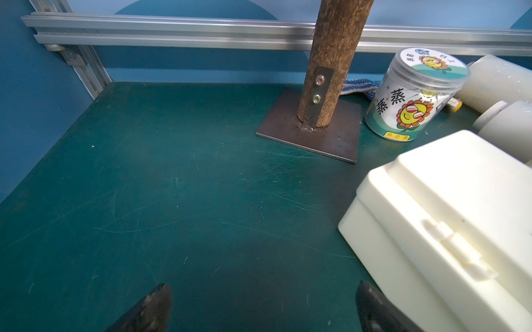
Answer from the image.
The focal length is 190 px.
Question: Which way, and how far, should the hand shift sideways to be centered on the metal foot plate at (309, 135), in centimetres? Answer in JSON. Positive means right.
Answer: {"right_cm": 6.5}

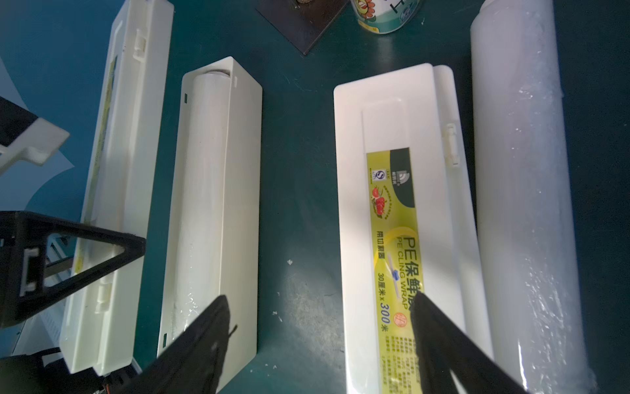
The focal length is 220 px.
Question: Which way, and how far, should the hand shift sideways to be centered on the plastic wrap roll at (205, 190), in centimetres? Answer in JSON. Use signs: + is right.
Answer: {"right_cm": -12.7}

